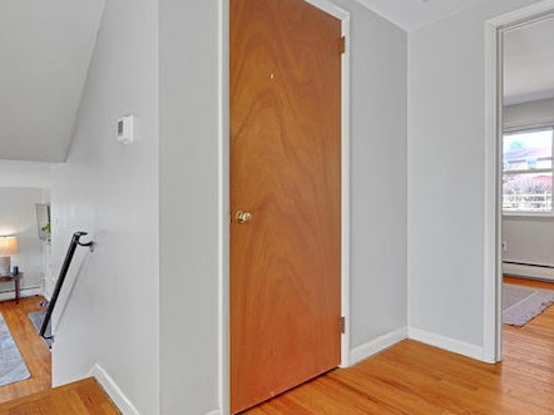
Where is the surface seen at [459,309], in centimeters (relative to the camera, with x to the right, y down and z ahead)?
(118, 66, 250)

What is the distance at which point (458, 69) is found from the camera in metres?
2.48

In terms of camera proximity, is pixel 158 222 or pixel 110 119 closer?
pixel 158 222

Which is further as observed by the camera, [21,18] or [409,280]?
[409,280]

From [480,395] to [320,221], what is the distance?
3.93ft

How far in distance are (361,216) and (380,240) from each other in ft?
0.87

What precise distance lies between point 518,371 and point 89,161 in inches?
112

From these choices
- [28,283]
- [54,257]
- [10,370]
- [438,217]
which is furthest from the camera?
[28,283]

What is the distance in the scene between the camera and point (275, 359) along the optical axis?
6.19 feet

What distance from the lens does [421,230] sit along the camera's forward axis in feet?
8.83

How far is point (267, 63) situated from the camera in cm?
179

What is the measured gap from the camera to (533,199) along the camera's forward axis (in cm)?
502

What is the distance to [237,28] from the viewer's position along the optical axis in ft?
5.48

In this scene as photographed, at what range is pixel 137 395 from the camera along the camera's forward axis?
1601mm

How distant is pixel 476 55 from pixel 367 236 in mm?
1314

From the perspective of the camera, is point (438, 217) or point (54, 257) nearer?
point (438, 217)

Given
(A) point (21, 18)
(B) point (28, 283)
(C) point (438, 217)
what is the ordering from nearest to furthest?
1. (A) point (21, 18)
2. (C) point (438, 217)
3. (B) point (28, 283)

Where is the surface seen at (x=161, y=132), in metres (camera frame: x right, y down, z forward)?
(-0.45, -0.29, 1.42)

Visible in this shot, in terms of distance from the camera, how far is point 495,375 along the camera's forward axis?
2204 millimetres

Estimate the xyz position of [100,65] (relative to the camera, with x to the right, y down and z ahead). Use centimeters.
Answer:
(-98, -79, 203)

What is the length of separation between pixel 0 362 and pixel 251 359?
525 centimetres

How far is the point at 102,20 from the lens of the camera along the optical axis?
6.50 ft

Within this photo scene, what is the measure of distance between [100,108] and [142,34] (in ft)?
2.28
